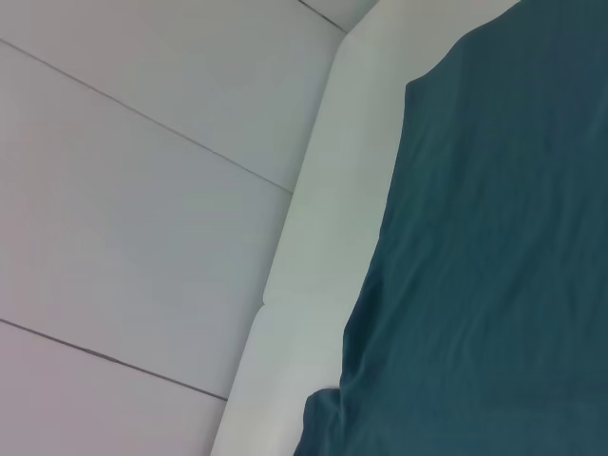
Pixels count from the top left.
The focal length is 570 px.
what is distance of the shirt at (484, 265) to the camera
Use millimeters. 495 millimeters
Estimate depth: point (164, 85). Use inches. 38.2 inches
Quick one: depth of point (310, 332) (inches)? 28.8 inches
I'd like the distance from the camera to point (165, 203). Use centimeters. 93.0 centimeters
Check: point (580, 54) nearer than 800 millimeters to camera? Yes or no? yes
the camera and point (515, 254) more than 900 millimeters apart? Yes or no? no
